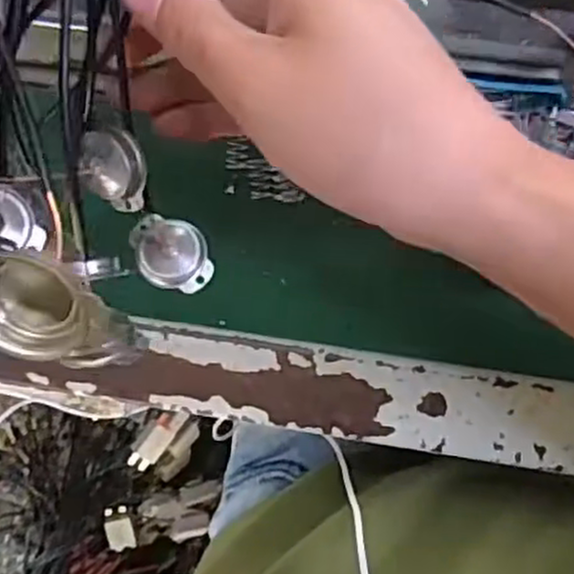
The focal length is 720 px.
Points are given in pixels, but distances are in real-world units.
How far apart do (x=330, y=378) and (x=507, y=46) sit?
162 millimetres

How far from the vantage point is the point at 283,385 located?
1.095ft

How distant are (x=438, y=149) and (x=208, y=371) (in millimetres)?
195

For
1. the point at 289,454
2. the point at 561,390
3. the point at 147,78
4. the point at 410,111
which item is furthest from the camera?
the point at 289,454

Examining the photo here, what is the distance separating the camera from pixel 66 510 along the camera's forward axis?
0.81m

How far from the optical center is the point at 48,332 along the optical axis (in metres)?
0.17

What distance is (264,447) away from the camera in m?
0.46

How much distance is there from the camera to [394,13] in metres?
0.18

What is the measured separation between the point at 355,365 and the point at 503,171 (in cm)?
16.5

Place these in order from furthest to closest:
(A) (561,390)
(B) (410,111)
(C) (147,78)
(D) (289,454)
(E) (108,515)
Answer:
(E) (108,515)
(D) (289,454)
(A) (561,390)
(C) (147,78)
(B) (410,111)

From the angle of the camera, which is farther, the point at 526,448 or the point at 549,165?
the point at 526,448

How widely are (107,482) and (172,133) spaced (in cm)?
64.6

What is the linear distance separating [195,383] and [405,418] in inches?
3.82

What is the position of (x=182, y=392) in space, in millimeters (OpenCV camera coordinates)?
(-47, 48, 344)

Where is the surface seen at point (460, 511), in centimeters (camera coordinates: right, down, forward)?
(7.8, 9.9, 32.6)

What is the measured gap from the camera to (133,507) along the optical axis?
83.8 cm

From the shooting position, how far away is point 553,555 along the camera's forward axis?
30.4cm

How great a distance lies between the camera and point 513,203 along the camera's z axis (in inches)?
6.86

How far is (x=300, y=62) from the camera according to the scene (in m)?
0.18

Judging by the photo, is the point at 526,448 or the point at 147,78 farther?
the point at 526,448

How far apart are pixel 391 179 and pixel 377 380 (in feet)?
0.53

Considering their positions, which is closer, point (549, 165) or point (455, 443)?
point (549, 165)

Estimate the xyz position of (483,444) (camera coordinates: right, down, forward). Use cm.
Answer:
(8.6, 6.9, 31.7)
